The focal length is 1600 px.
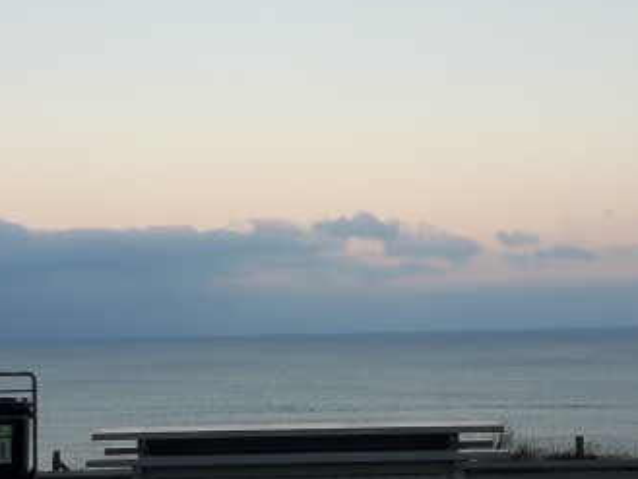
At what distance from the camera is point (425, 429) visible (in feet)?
46.7

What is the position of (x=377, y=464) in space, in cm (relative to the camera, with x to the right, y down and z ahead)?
(51, 198, 1403)

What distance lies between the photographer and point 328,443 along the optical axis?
14521mm

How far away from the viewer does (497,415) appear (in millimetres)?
68953

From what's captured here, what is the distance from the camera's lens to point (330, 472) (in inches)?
561

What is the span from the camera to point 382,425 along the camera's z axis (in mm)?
14530

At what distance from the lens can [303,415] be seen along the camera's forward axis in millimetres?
73508

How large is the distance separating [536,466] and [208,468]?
3803 mm

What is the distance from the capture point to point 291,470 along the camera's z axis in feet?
46.6

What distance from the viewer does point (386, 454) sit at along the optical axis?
14102mm

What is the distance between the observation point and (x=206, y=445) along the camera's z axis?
1461 centimetres

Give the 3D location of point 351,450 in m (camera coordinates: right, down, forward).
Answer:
(0.30, 1.92, 14.45)

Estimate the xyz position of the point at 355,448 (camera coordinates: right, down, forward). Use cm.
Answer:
(34, 191, 1451)
